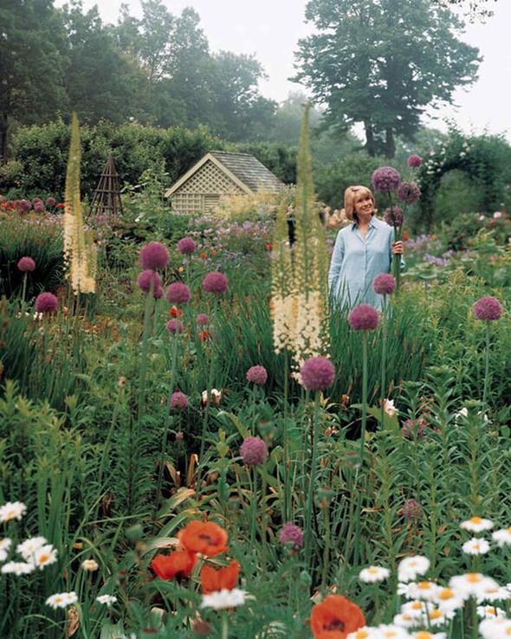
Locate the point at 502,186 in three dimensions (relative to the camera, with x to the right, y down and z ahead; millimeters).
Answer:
(6564, -3529, 18016)

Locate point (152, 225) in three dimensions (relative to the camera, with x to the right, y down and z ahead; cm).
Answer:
(-183, -166, 1198)

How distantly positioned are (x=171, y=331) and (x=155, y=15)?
67.8 metres

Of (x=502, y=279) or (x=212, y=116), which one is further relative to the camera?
(x=212, y=116)

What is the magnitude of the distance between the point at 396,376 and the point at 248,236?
791cm

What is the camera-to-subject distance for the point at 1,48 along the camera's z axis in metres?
33.4

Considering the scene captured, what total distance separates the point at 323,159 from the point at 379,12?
1743cm

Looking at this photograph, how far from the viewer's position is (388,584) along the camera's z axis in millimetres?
2084

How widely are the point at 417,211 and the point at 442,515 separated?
16.8 m

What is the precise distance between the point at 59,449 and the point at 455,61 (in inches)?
1808

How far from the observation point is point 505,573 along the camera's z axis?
7.70 feet

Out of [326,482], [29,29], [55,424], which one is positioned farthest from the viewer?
[29,29]

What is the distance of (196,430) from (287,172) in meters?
28.5

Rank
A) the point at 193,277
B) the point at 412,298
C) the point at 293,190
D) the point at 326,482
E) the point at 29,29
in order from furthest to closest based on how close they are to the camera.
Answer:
the point at 29,29 → the point at 293,190 → the point at 193,277 → the point at 412,298 → the point at 326,482

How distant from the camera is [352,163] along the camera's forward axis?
2767 cm

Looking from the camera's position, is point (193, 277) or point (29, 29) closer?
point (193, 277)

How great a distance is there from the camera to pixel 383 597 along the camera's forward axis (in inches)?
87.6

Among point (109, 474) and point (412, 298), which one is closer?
point (109, 474)

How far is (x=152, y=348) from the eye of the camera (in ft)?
11.8

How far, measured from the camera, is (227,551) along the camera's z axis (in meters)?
2.33

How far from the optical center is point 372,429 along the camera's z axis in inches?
142

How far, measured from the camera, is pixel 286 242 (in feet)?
6.70

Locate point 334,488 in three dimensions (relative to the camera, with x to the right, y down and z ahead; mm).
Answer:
(327, 698, 2799)
